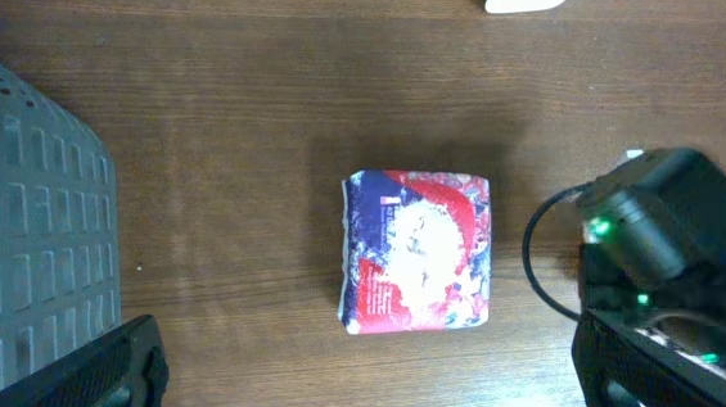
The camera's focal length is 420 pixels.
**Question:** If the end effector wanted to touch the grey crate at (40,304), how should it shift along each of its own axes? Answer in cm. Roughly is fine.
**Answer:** 18 left, 9 down, 11 forward

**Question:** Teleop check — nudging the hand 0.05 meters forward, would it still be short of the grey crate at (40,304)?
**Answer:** yes

